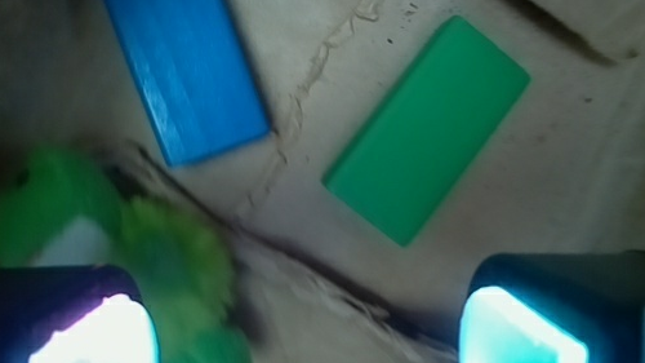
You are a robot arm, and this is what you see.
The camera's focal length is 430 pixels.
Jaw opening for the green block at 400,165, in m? I'd estimate 0.030 m.
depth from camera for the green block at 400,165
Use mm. The green block at 400,165 sits about 118 mm away.
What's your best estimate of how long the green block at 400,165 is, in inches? It's about 2.4 in long.
